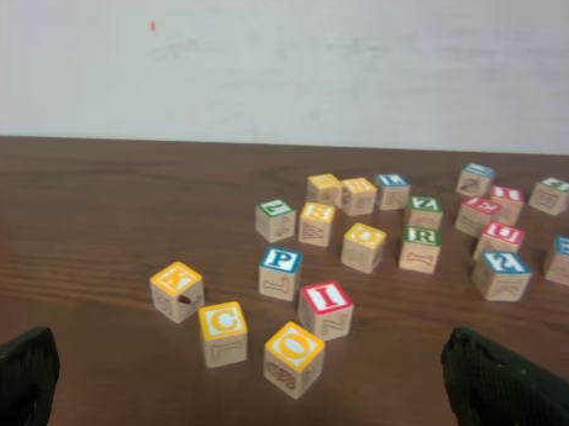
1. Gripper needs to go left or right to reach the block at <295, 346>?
right
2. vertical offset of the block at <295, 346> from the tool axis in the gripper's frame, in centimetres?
down by 12.1
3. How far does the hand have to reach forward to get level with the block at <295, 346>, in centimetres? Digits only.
12.3
